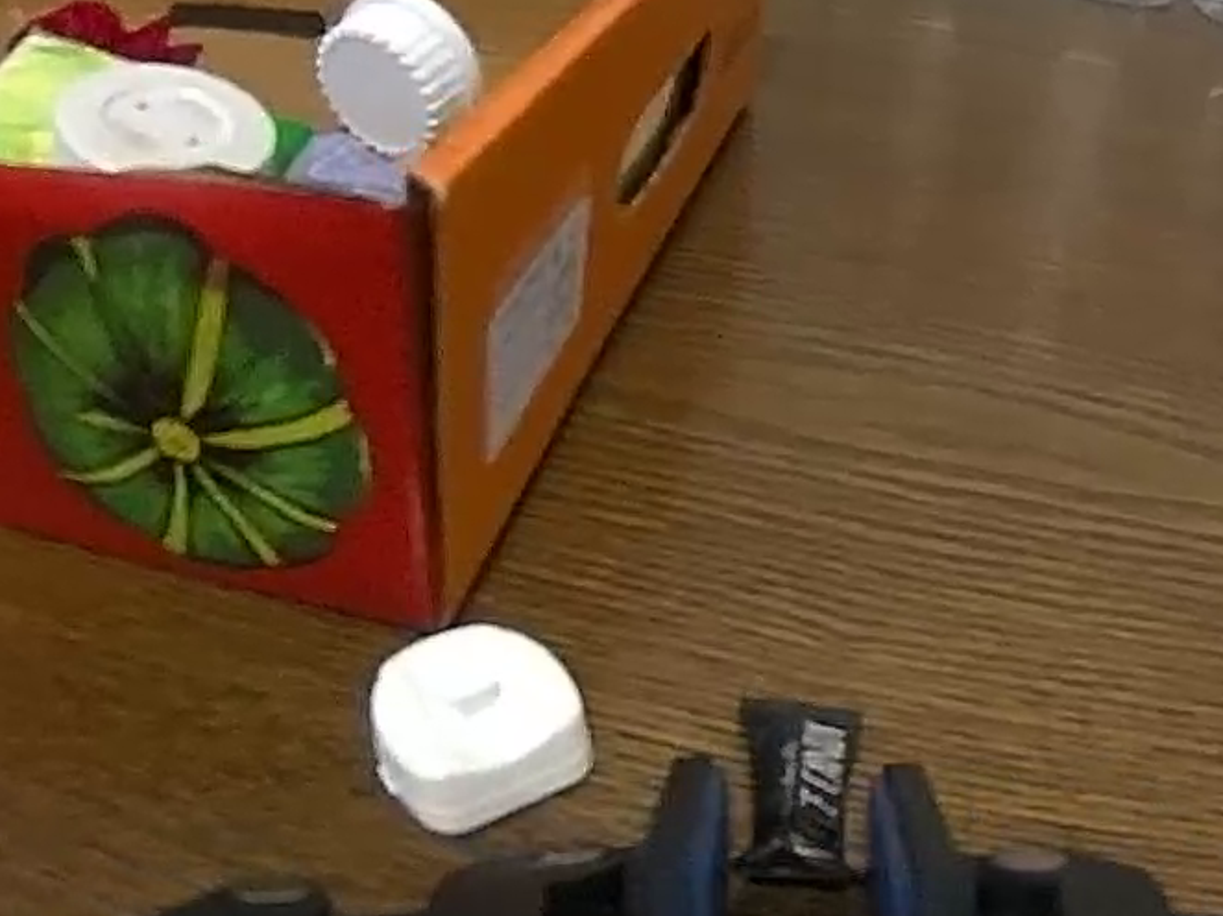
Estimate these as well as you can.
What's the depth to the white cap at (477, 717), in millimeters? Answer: 174 mm
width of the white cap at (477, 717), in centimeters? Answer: 2.8 cm
